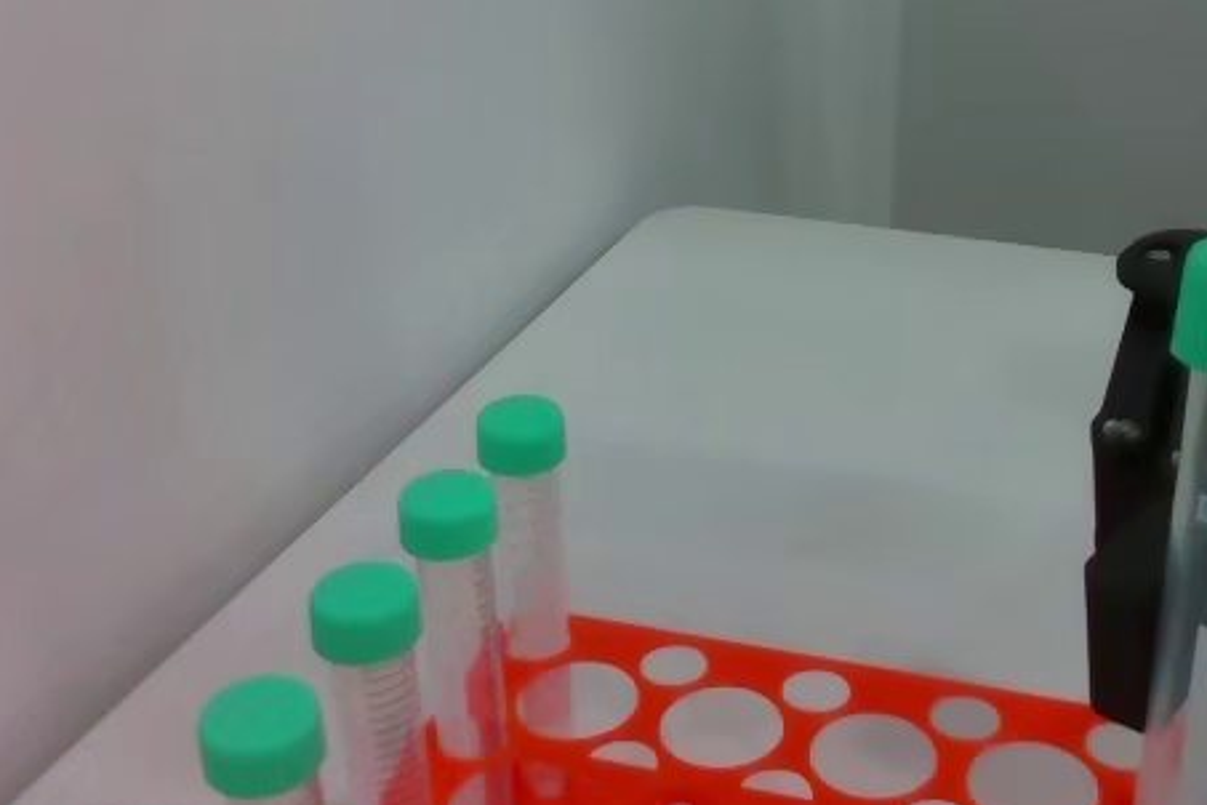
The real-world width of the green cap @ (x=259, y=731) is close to 0.020m.
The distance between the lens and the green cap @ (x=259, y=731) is 0.277m.
